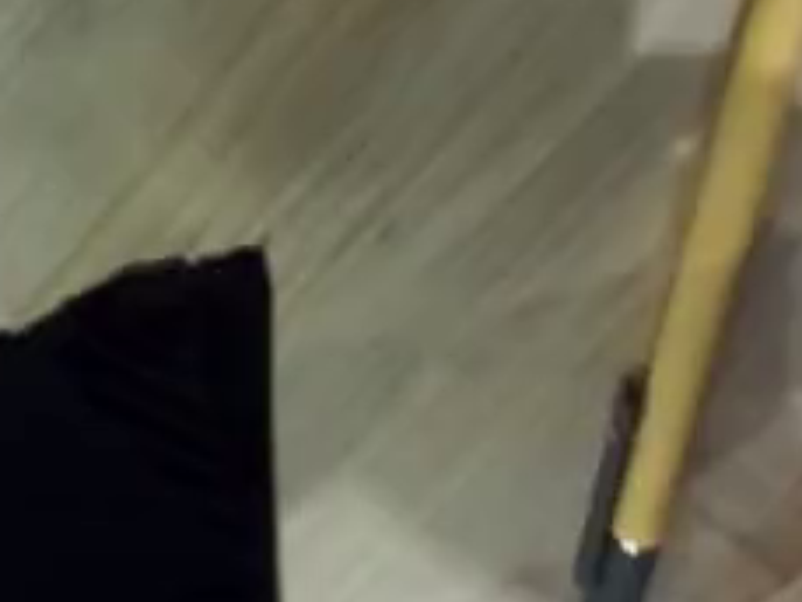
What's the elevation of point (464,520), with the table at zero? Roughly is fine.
0cm
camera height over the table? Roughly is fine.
20cm
